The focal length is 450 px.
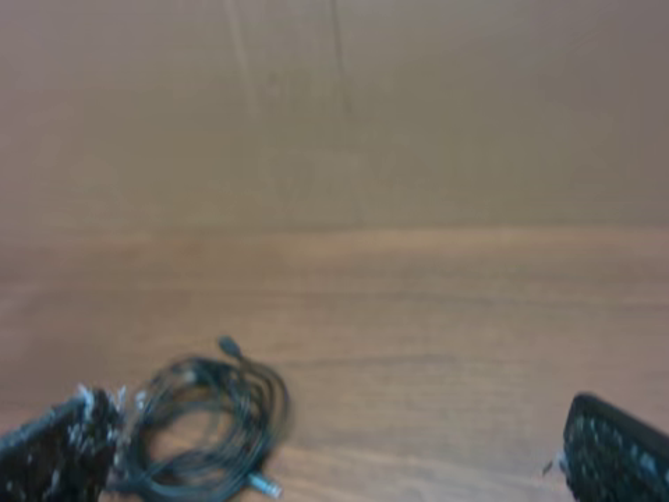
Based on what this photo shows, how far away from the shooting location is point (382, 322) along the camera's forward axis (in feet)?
1.694

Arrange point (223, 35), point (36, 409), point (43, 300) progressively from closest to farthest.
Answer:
point (36, 409) < point (223, 35) < point (43, 300)

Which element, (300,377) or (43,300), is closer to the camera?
(300,377)

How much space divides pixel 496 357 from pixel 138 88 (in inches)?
24.42

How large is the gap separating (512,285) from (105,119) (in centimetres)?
65.8

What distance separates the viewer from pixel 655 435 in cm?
7.1

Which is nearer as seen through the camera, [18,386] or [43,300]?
[18,386]

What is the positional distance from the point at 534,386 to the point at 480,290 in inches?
5.85

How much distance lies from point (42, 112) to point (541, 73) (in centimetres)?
76.1

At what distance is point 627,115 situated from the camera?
0.530 m

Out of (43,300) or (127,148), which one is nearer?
(43,300)

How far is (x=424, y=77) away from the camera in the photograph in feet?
1.866

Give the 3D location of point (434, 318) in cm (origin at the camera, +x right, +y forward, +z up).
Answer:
(11.3, 50.9, -7.6)

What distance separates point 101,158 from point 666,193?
85.1 centimetres

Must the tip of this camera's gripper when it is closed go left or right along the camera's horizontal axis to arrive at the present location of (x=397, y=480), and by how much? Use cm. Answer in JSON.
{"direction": "right", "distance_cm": 4.8}

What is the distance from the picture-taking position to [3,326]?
64.0cm

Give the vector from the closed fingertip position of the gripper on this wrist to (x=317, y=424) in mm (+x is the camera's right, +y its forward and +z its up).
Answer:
(-18, 321, -125)

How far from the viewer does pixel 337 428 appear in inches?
16.04

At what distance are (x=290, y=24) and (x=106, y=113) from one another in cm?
34.3

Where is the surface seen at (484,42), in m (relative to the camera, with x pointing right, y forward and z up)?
(0.179, 0.530, 0.248)

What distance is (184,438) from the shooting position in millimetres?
428

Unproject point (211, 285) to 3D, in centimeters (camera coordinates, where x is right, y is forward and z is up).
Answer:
(-17.3, 64.1, -4.8)

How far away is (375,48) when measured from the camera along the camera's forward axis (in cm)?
56.5

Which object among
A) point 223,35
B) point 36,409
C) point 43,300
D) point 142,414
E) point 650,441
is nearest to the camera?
point 650,441

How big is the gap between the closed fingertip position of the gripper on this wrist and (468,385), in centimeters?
36.2

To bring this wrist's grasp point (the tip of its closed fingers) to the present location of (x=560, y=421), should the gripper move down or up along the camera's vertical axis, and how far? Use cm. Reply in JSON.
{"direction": "down", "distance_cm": 11.0}

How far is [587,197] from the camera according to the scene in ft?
1.950
